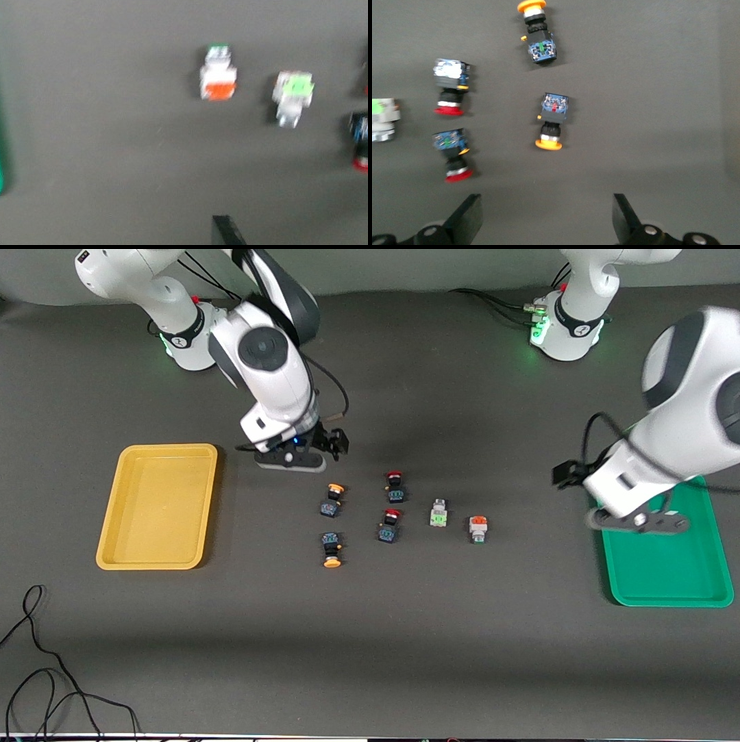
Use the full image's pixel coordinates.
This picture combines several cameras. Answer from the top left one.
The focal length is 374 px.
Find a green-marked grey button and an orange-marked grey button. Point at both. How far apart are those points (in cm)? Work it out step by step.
Green-marked grey button: pixel (292, 90), depth: about 44.7 cm
Orange-marked grey button: pixel (219, 74), depth: about 44.2 cm
Offset across the image: about 9.1 cm
Depth offset = 44.7 - 44.2 = 0.5 cm
Total distance = sqrt(offset across the image^2 + depth offset^2) = sqrt(9.1^2 + 0.5^2) = 9.1 cm
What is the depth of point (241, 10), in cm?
44.5
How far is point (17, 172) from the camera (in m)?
0.509
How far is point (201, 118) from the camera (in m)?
0.487
